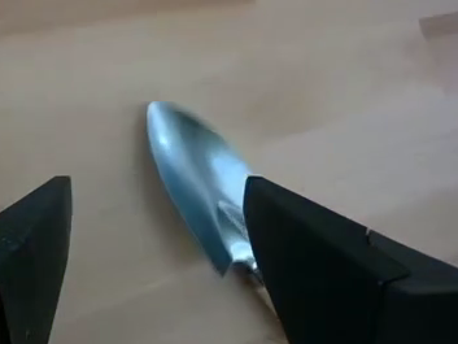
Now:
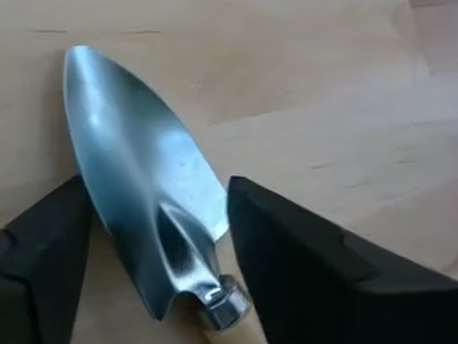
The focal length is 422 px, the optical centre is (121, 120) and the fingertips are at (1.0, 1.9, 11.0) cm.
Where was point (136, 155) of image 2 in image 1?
[198, 172]
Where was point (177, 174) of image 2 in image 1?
[227, 182]
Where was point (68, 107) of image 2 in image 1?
[151, 143]
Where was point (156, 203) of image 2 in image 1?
[214, 202]
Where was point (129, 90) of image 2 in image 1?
[194, 125]
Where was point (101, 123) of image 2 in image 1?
[175, 150]
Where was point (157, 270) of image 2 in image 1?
[219, 245]
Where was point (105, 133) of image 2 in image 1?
[178, 155]
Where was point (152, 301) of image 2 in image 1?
[217, 265]
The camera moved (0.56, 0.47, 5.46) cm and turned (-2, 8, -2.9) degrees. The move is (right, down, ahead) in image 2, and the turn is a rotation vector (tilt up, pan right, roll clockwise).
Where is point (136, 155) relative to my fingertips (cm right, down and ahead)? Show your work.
In image 1: (198, 172)
Lens distortion: small
With the camera's turn undone = (198, 172) rotated by (2, -8, 2.9) degrees = (136, 159)
Shift in y = 159 - 155 = 4 px, too small to triangulate
Depth: about 9.6 cm
Right of the camera = (x - centre x) * depth / focal length = (136 - 121) * 9.6 / 422 = 0.3 cm
Down from the camera = (y - centre y) * depth / focal length = (155 - 120) * 9.6 / 422 = 0.8 cm
Offset = (right, down, depth) - fingertips = (0.3, 0.8, 9.6) - (1.0, 1.9, 11.0) = (-0.7, -1.1, -1.4) cm
Would closing now pinch that exact spot? maybe
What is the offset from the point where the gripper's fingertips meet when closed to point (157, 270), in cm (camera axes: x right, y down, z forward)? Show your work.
In image 1: (219, 245)
Lens distortion: small
With the camera's turn undone = (219, 245) rotated by (2, -8, 2.9) degrees = (152, 230)
Shift in y = 230 - 270 = -40 px
Pixels from centre = 230 - 120 = 110 px
Depth = (focal length * move down - pixels from centre * move ahead) / shift = (422 * 0.47 - 110 * 5.46) / (-40) = (198.34 - 600.6) / (-40) = -402.26 / (-40) = 10.1 cm
Right of the camera = (x - centre x) * depth / focal length = (157 - 121) * 10.1 / 422 = 0.9 cm
Down from the camera = (y - centre y) * depth / focal length = (270 - 120) * 10.1 / 422 = 3.6 cm
Offset = (right, down, depth) - fingertips = (0.9, 3.6, 10.1) - (1.0, 1.9, 11.0) = (-0.1, 1.7, -0.9) cm
Would closing now pinch that exact spot? maybe
